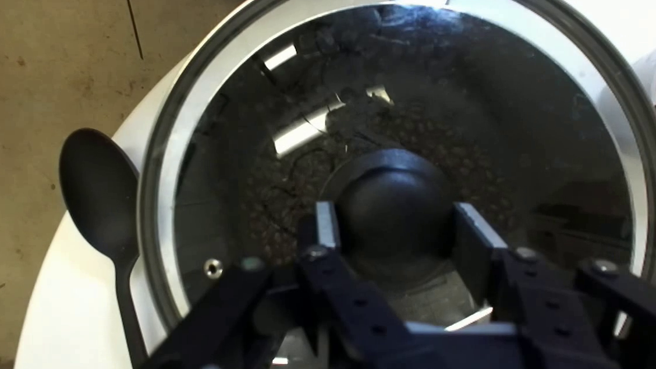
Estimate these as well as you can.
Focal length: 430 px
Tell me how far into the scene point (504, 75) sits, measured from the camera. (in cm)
approx. 21cm
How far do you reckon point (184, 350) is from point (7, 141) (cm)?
approx. 146cm
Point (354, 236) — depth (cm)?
approx. 16cm
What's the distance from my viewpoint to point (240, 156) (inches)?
approx. 9in
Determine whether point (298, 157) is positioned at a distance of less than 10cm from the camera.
no
